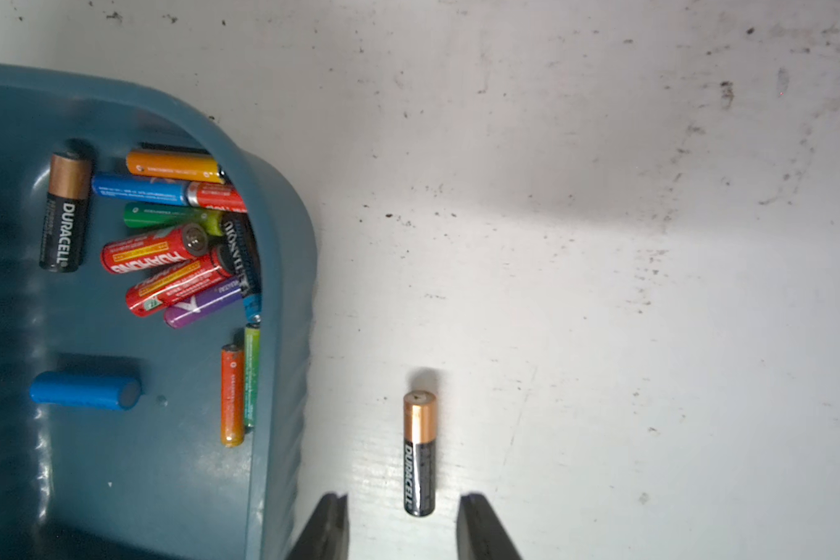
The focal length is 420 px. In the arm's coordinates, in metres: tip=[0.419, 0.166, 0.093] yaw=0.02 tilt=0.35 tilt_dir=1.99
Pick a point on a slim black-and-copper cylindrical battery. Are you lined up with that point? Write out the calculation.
Slim black-and-copper cylindrical battery: pixel (418, 402)
Spot straight below the gripper: (421, 379)
Gap right in the image ~ -0.001 m
Gap up in the image ~ -0.005 m
Image right, in the arm's axes = (cos(yaw), sin(yaw)) = (cos(0.02), sin(0.02)) = (1.000, 0.020)
Image up, in the arm's axes = (-sin(yaw), cos(yaw)) = (-0.020, 1.000)
Move = gap right * image right + gap up * image up = -0.001 * (1.000, 0.020) + (-0.005) * (-0.020, 1.000) = (-0.001, -0.005) m
Target = tip + move = (0.419, 0.166) + (-0.001, -0.005) = (0.418, 0.161) m
Distance to move = sqrt((-0.001)**2 + (-0.005)**2) = 0.005 m
Lined up (within 0.02 m)? 0.005 < 0.02, so yes
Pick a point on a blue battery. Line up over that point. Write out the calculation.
Blue battery: pixel (100, 392)
Spot straight below the gripper: (421, 379)
Gap right in the image ~ -0.143 m
Gap up in the image ~ -0.009 m
Image right, in the arm's axes = (cos(yaw), sin(yaw)) = (cos(0.02), sin(0.02)) = (1.000, 0.020)
Image up, in the arm's axes = (-sin(yaw), cos(yaw)) = (-0.020, 1.000)
Move = gap right * image right + gap up * image up = -0.143 * (1.000, 0.020) + (-0.009) * (-0.020, 1.000) = (-0.143, -0.012) m
Target = tip + move = (0.419, 0.166) + (-0.143, -0.012) = (0.276, 0.154) m
Distance to move = sqrt((-0.143)**2 + (-0.012)**2) = 0.144 m
Lined up to begin with (within 0.02 m)? 0.144 >= 0.02, so no
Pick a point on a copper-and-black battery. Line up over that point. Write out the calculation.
Copper-and-black battery: pixel (64, 229)
Spot straight below the gripper: (421, 379)
Gap right in the image ~ -0.156 m
Gap up in the image ~ 0.058 m
Image right, in the arm's axes = (cos(yaw), sin(yaw)) = (cos(0.02), sin(0.02)) = (1.000, 0.020)
Image up, in the arm's axes = (-sin(yaw), cos(yaw)) = (-0.020, 1.000)
Move = gap right * image right + gap up * image up = -0.156 * (1.000, 0.020) + 0.058 * (-0.020, 1.000) = (-0.157, 0.055) m
Target = tip + move = (0.419, 0.166) + (-0.157, 0.055) = (0.262, 0.221) m
Distance to move = sqrt((-0.157)**2 + 0.055**2) = 0.166 m
Lined up to begin with (within 0.02 m)? 0.166 >= 0.02, so no
